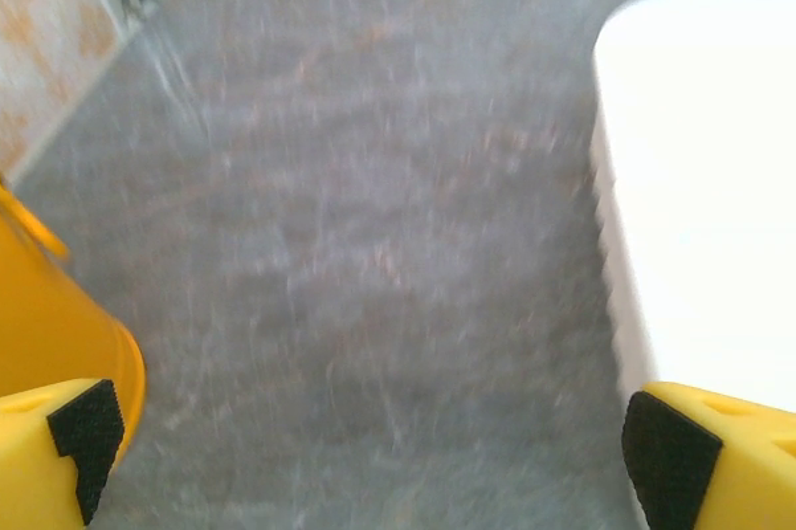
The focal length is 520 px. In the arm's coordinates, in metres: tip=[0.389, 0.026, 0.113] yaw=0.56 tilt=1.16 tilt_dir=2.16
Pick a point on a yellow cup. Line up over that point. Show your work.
Yellow cup: pixel (25, 330)
Going straight down, the gripper lands at: (399, 519)
Error right in the image ~ -0.103 m
Error up in the image ~ 0.036 m
Image right, in the arm's axes = (cos(yaw), sin(yaw)) = (cos(0.56), sin(0.56)) = (0.847, 0.531)
Image up, in the arm's axes = (-sin(yaw), cos(yaw)) = (-0.531, 0.847)
Move = error right * image right + error up * image up = -0.103 * (0.847, 0.531) + 0.036 * (-0.531, 0.847) = (-0.106, -0.024) m
New position = tip + move = (0.389, 0.026) + (-0.106, -0.024) = (0.283, 0.002) m
Distance to move = sqrt((-0.106)**2 + (-0.024)**2) = 0.109 m
Lined up before the move (within 0.02 m)? 0.109 >= 0.02, so no
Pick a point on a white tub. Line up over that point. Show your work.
White tub: pixel (694, 138)
Going straight down, the gripper lands at: (399, 519)
Error right in the image ~ 0.153 m
Error up in the image ~ 0.160 m
Image right, in the arm's axes = (cos(yaw), sin(yaw)) = (cos(0.56), sin(0.56)) = (0.847, 0.531)
Image up, in the arm's axes = (-sin(yaw), cos(yaw)) = (-0.531, 0.847)
Move = error right * image right + error up * image up = 0.153 * (0.847, 0.531) + 0.160 * (-0.531, 0.847) = (0.045, 0.217) m
New position = tip + move = (0.389, 0.026) + (0.045, 0.217) = (0.434, 0.243) m
Distance to move = sqrt(0.045**2 + 0.217**2) = 0.222 m
Lined up before the move (within 0.02 m)? 0.222 >= 0.02, so no
